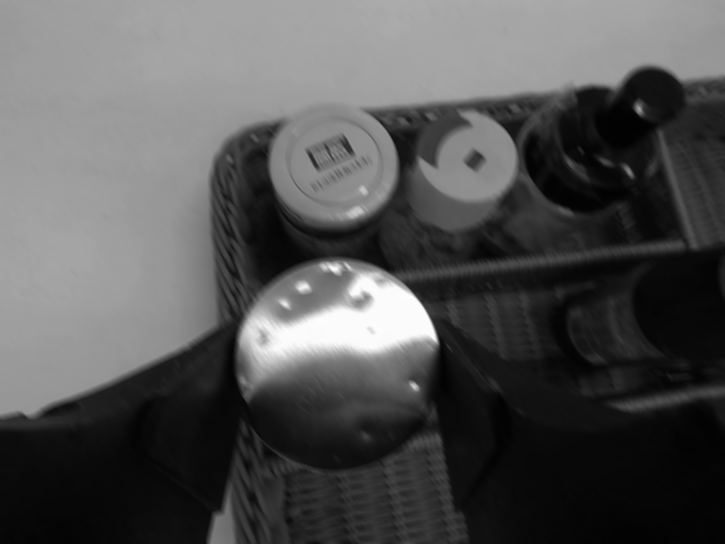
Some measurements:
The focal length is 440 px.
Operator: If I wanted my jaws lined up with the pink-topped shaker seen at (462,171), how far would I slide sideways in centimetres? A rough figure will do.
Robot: 5 centimetres to the right
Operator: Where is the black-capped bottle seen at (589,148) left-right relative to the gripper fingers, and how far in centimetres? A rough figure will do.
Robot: 11 centimetres to the right
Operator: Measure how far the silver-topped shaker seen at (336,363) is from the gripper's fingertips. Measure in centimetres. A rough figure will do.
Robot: around 3 centimetres
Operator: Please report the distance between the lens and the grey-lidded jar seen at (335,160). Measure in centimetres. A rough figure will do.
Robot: around 21 centimetres
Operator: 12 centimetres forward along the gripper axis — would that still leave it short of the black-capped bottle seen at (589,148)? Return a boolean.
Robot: false
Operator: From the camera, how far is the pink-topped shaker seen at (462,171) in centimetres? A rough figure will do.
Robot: around 20 centimetres
